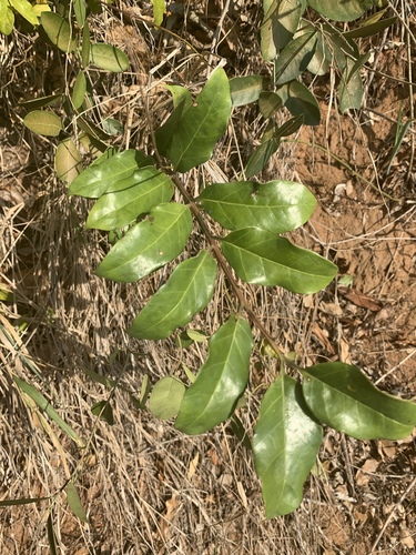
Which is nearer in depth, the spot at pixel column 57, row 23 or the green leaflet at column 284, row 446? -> The green leaflet at column 284, row 446 is closer.
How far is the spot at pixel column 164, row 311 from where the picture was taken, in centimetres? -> Roughly 55.9 cm.
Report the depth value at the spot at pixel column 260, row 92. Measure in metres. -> 0.724 m.
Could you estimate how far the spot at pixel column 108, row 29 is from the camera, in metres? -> Estimated at 0.775 m.
